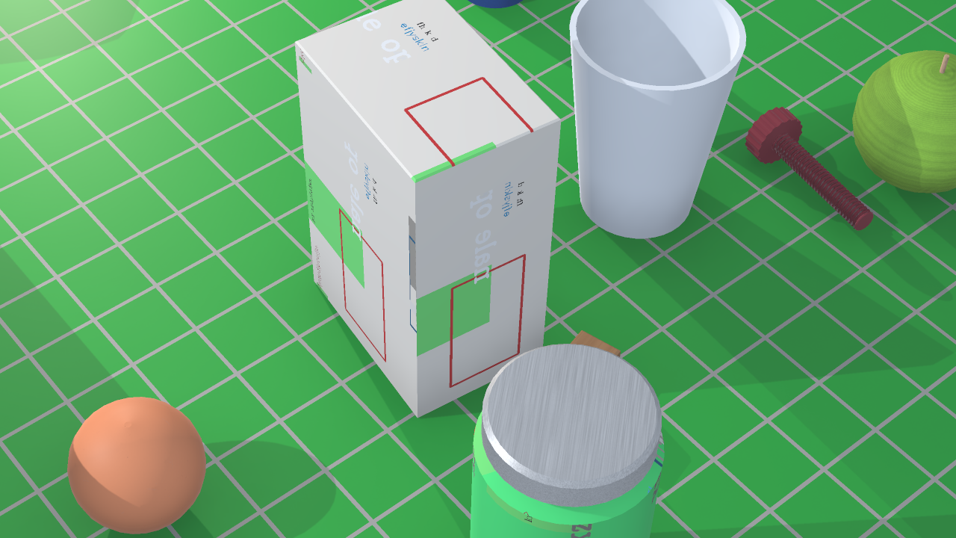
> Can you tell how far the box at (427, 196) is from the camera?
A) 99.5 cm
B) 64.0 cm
B
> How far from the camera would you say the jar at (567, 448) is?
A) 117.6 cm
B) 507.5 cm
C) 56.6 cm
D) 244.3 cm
C
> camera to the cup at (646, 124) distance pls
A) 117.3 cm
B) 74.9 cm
B
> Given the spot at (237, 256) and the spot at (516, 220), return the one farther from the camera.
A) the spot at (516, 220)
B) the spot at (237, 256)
B
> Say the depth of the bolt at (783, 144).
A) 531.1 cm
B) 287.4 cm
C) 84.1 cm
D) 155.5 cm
C
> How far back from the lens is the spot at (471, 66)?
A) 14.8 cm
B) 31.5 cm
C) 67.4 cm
C
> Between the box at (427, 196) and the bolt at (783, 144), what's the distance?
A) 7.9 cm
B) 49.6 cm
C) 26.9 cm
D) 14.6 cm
C
